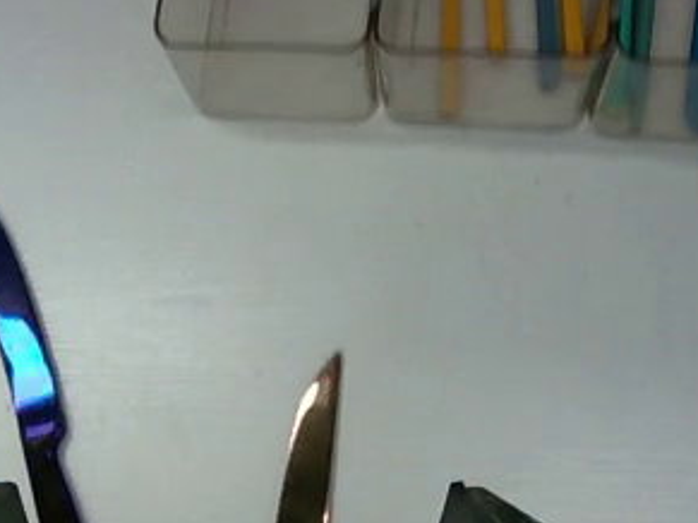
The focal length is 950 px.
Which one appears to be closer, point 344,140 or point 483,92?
point 483,92

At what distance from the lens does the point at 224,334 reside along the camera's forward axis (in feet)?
1.212

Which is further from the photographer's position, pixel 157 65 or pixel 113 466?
pixel 157 65

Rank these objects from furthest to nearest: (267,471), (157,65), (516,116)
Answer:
(157,65) > (516,116) > (267,471)

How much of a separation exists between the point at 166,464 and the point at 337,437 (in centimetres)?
6.7

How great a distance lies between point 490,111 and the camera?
1.225ft

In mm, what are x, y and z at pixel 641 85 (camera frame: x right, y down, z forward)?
(98, -59, 343)

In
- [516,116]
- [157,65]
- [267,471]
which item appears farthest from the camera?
[157,65]

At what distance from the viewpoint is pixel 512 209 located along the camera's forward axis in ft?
1.234

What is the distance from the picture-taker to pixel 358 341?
365 millimetres

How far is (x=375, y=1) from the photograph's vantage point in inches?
15.73

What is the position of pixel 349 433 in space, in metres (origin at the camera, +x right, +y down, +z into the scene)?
(0.000, 0.065, 0.355)

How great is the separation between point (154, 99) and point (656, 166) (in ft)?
0.655

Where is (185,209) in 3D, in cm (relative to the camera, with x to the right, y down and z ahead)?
(-6.7, -2.1, 38.6)

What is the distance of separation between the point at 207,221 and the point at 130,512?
0.120 metres

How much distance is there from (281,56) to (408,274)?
3.74 inches

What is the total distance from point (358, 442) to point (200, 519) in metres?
0.067

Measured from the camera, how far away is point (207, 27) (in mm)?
407

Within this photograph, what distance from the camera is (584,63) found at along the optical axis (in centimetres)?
33.3

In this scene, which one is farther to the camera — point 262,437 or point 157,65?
point 157,65

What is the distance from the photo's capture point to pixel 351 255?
0.375 m

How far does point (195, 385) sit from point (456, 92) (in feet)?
0.480

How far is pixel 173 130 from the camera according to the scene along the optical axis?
1.299 feet
